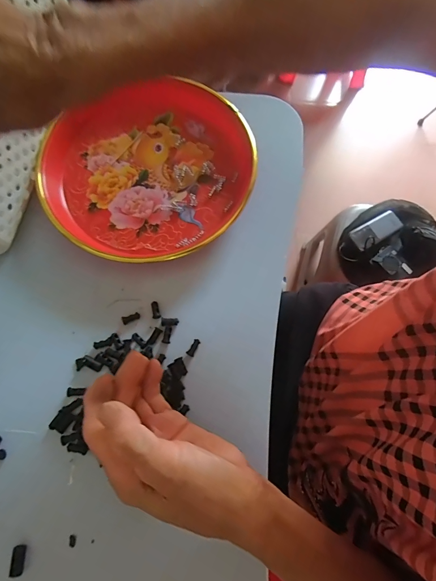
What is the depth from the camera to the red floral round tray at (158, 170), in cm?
34.2
